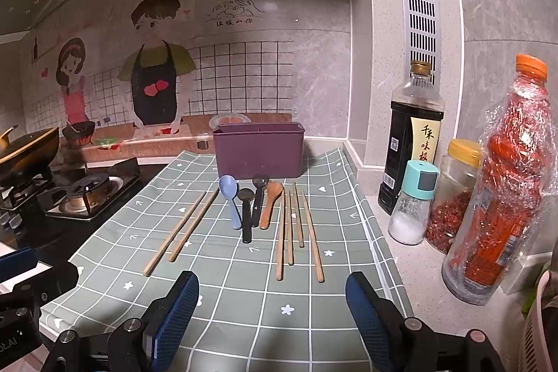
What's the range from the camera to the blue spoon seen at (x=227, y=182) (cm)? Roughly is fine. -> 46
distance camera the brown spoon seen at (x=274, y=189)
Give it in cm. Roughly is fine. -> 46
how long the purple utensil box in real life
Give it in cm. Roughly is fine. -> 18
